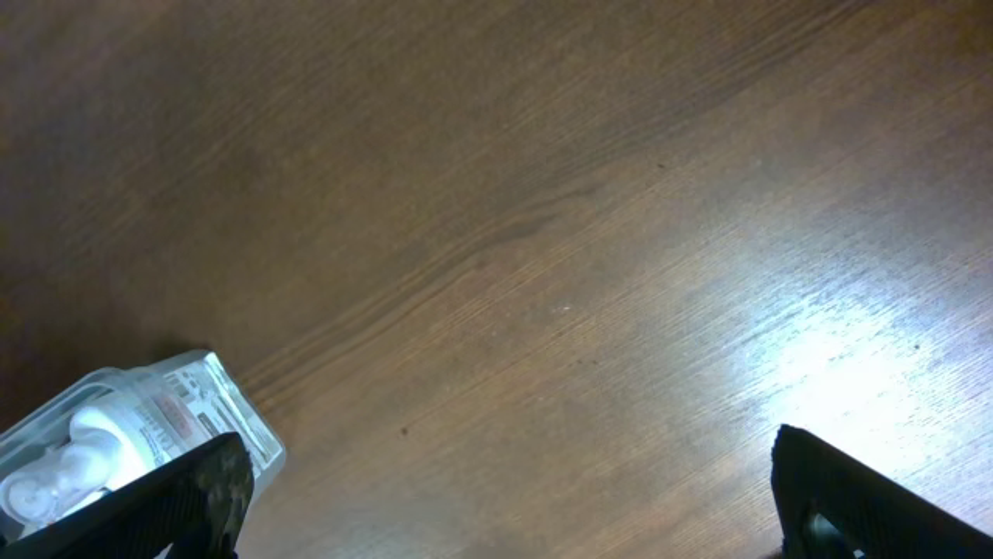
(1) Along the approach axis only, how far from the fingertips to the white cap at 53,482? In inches, please. Number only.
Solution: 5.1
(2) lateral offset of the white cap at 53,482 from the gripper fingers? In inches, please. Number only. Use signs: + is left.
Solution: 9.5
